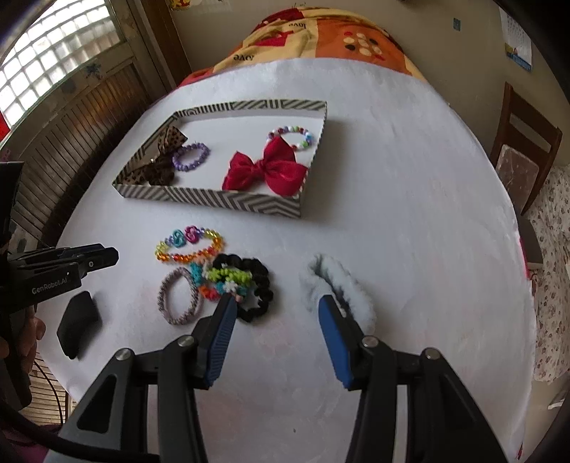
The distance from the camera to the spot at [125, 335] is 199mm.
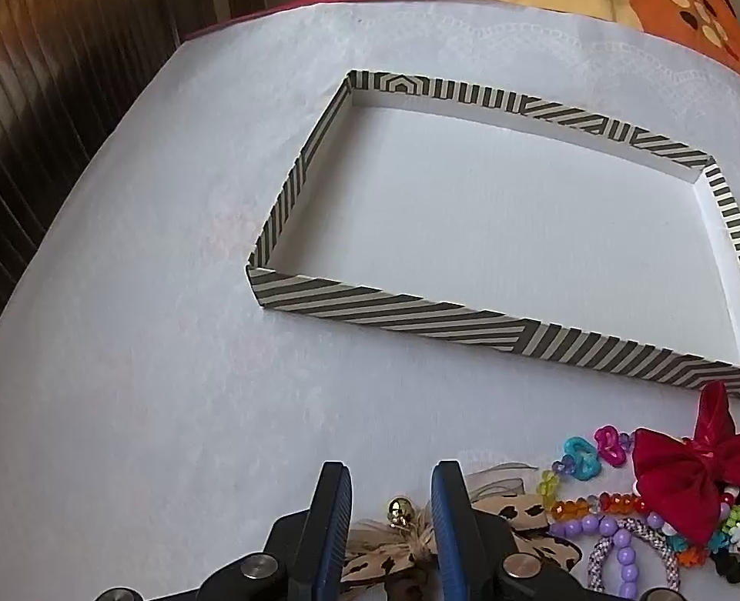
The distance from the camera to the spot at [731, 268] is 283mm.
